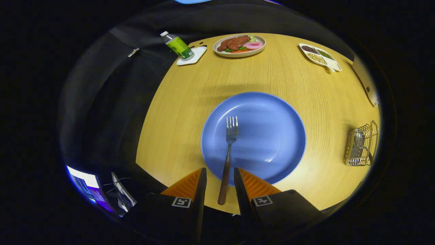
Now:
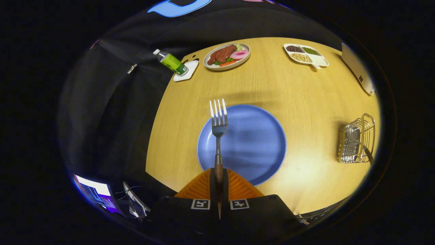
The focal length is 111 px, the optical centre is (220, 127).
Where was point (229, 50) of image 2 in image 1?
[242, 40]
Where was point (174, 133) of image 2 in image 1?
[172, 120]
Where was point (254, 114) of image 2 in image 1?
[270, 105]
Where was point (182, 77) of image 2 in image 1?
[187, 61]
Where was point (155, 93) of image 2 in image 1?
[153, 79]
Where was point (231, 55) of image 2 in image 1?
[244, 45]
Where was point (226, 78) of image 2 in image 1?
[237, 65]
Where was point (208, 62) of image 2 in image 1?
[218, 49]
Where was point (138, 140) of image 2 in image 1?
[131, 127]
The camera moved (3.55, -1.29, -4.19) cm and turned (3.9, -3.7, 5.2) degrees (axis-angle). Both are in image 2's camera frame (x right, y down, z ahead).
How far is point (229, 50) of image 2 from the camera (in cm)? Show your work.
In image 1: (242, 40)
Lens distortion: too large to triangulate
Depth ≈ 35.5 cm
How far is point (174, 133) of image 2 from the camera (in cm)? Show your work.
In image 1: (172, 120)
Lens distortion: small
With the camera's turn undone = (172, 120) rotated by (-3.9, 3.7, -5.2) degrees = (180, 132)
Parallax in x = 180 - 174 = 6 px, too small to triangulate
Depth ≈ 38.1 cm
